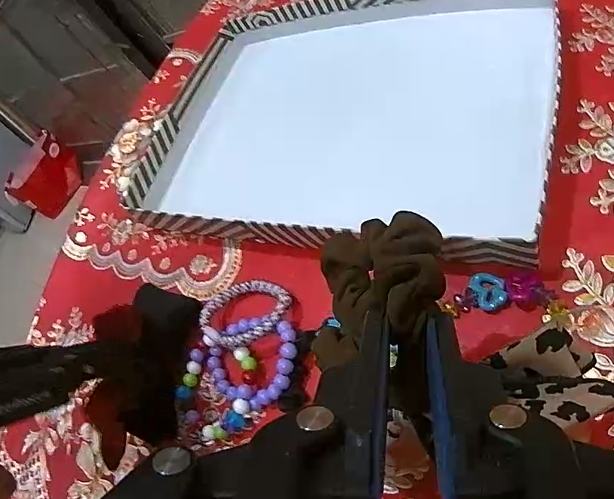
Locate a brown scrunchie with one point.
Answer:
[394,263]

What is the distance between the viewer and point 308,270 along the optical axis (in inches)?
11.74

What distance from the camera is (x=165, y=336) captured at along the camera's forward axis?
30.3cm

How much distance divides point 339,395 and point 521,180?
20.9 cm

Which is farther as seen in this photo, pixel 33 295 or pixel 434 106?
pixel 33 295

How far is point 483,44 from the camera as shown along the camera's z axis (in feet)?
1.006

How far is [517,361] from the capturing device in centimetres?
13.8

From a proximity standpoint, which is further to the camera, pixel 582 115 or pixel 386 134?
pixel 386 134

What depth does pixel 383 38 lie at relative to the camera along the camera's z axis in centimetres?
36.3

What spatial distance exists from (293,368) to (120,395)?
0.118m

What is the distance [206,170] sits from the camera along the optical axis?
398mm

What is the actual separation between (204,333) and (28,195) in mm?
2508

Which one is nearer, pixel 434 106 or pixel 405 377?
pixel 405 377

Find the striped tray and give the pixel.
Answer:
(318,236)

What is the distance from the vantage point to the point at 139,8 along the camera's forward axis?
3.674 ft

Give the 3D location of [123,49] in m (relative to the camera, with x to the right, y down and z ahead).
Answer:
(-0.569, -0.565, 1.215)

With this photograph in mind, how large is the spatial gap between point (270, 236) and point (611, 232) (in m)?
0.207

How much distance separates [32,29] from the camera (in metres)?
1.341

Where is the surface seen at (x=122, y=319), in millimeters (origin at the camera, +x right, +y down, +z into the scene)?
(-125, 48, 295)
